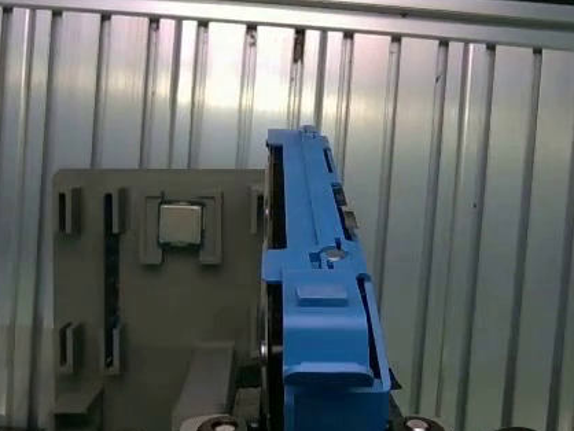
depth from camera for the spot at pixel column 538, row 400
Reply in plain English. Roughly 0.478 metres.
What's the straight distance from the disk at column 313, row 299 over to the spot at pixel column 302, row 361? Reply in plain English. approx 0.013 metres
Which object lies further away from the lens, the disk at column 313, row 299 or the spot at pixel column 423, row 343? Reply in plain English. The spot at pixel column 423, row 343, I'd say.
